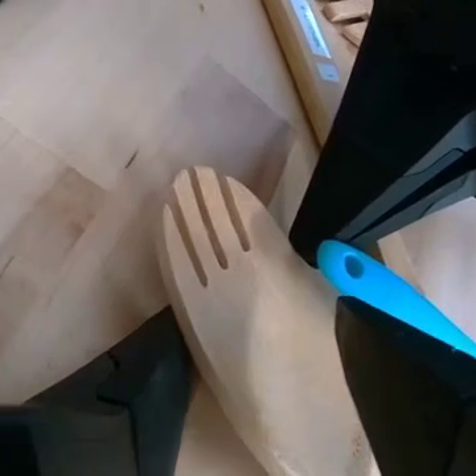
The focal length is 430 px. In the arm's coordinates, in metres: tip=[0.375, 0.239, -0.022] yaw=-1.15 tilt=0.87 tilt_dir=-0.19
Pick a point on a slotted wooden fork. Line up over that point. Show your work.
Slotted wooden fork: pixel (243, 311)
Where the gripper would land: (272, 310)
Error right in the picture ≈ -0.012 m
Error up in the picture ≈ -0.002 m
Picture right, in the arm's axes = (cos(yaw), sin(yaw)) = (cos(-1.15), sin(-1.15)) = (0.408, -0.913)
Picture up, in the arm's axes = (-sin(yaw), cos(yaw)) = (0.913, 0.408)
Move = error right * picture right + error up * picture up = -0.012 * (0.408, -0.913) + (-0.002) * (0.913, 0.408) = (-0.007, 0.010) m
New position = tip + move = (0.375, 0.239) + (-0.007, 0.010) = (0.368, 0.249) m
Length of the move = sqrt((-0.007)^2 + 0.010^2) = 0.012 m
Lined up before the move (within 0.02 m)? 0.012 < 0.02, so yes
